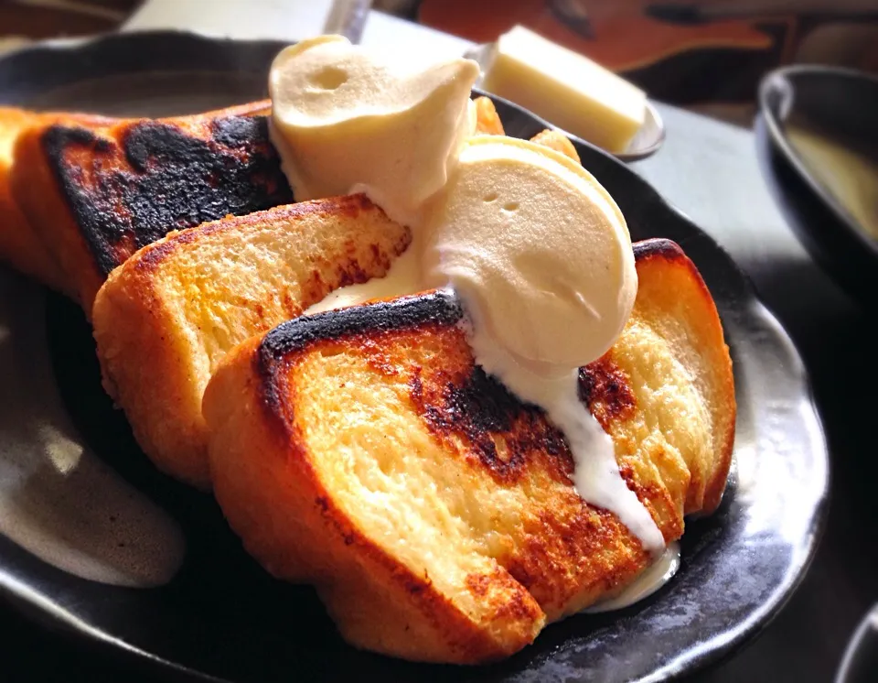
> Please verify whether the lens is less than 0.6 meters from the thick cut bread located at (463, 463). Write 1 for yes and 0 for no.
1
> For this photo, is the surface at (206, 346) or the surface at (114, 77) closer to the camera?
the surface at (206, 346)
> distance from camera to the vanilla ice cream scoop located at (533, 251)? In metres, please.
0.269 meters
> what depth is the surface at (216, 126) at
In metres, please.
0.304 meters
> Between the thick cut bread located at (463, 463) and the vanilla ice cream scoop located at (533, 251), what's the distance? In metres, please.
0.049 meters
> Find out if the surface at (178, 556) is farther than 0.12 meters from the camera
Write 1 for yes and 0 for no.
1
